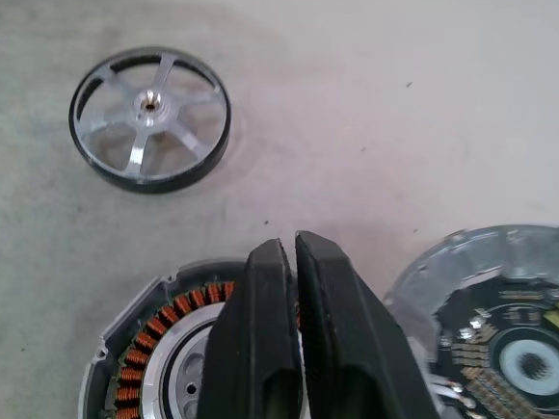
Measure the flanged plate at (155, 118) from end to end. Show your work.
True size ≈ 8.4 cm
Edges: (74, 142), (227, 98)
Size in pixels = sqrt((227 - 74)^2 + (142 - 98)^2) = 159 px
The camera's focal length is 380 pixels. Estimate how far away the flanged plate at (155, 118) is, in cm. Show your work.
Distance from the camera = focal length * true size / size in pixels = 380 * 8.4 / 159 = 20.1 cm
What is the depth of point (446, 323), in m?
0.12
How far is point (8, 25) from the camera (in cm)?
25.8
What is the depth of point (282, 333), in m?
0.06
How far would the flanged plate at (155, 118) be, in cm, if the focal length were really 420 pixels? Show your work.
Distance from the camera = focal length * true size / size in pixels = 420 * 8.4 / 159 = 22.2 cm
